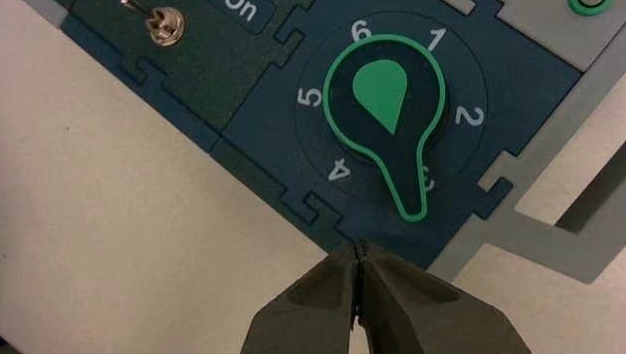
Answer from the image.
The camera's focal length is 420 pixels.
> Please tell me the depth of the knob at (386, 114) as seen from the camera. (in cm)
about 14.0 cm
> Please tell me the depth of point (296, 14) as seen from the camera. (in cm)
about 17.1 cm
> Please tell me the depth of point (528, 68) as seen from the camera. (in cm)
about 14.8 cm
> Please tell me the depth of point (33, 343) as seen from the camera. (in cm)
about 31.9 cm
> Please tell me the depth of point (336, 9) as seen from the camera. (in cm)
about 16.7 cm
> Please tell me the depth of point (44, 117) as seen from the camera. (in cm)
about 31.3 cm
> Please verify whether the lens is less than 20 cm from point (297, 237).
no
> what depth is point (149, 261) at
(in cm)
about 29.0 cm
